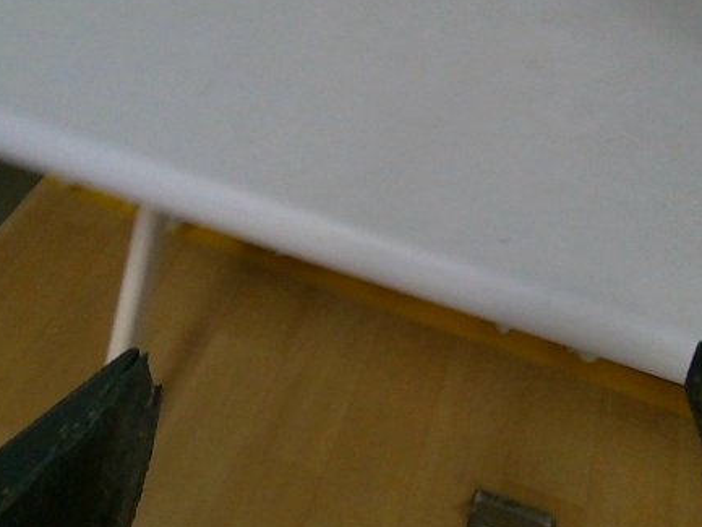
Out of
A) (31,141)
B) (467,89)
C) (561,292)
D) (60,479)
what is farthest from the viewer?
(467,89)

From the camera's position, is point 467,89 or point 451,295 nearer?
point 451,295

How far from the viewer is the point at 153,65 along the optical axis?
0.955 ft

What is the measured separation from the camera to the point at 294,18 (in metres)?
0.318

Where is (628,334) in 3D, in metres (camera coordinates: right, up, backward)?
(0.095, -0.024, -0.222)

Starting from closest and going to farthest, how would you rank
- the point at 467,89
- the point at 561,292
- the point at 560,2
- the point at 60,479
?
the point at 60,479, the point at 561,292, the point at 467,89, the point at 560,2

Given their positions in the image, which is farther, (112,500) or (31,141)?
(31,141)

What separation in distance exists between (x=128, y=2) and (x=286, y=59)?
9.1 centimetres

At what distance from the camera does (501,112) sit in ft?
0.936

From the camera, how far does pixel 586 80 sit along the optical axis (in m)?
0.303

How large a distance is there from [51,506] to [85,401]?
0.048ft

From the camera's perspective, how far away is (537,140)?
0.276 m

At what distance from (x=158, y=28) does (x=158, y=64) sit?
0.090ft

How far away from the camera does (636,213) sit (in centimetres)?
25.5

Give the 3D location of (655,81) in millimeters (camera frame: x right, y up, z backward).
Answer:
(146, 87, -306)

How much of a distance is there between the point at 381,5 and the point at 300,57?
0.061 meters

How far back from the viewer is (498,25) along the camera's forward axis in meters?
0.325

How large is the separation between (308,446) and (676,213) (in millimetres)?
765

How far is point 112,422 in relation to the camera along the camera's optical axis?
0.083 m

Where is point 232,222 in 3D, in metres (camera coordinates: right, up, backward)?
(-0.044, 0.015, -0.243)

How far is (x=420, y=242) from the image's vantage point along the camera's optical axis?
240 mm

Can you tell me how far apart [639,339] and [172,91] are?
0.213 m

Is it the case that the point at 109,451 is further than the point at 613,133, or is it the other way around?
the point at 613,133
